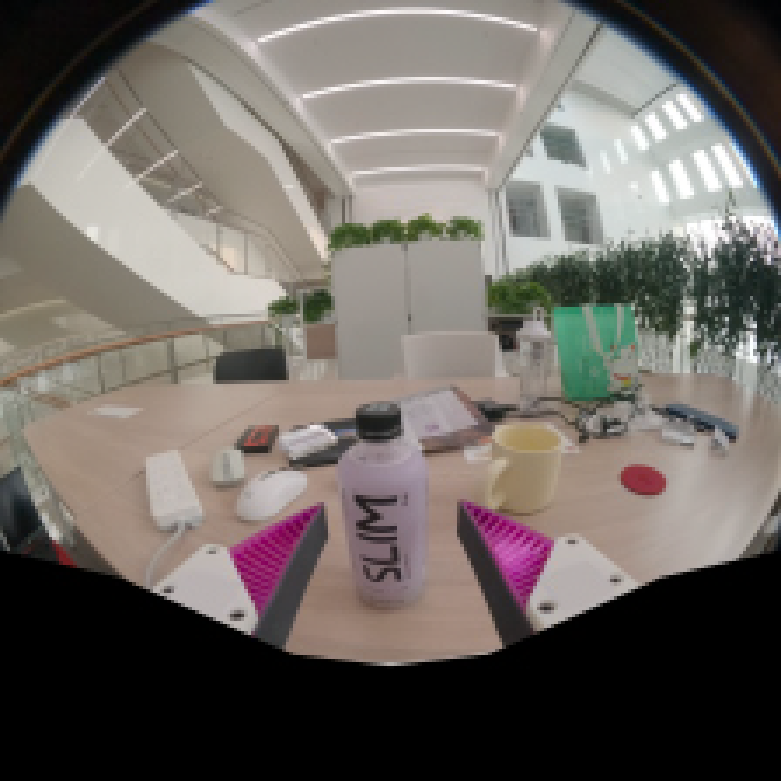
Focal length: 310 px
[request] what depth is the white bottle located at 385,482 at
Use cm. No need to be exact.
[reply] 16 cm
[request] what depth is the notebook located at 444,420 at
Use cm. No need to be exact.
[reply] 59 cm
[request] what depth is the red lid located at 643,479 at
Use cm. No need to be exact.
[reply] 32 cm
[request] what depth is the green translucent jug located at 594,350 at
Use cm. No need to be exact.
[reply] 67 cm
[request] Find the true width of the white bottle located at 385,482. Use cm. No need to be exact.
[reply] 5 cm
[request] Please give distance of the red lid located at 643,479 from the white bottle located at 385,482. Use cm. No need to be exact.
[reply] 42 cm
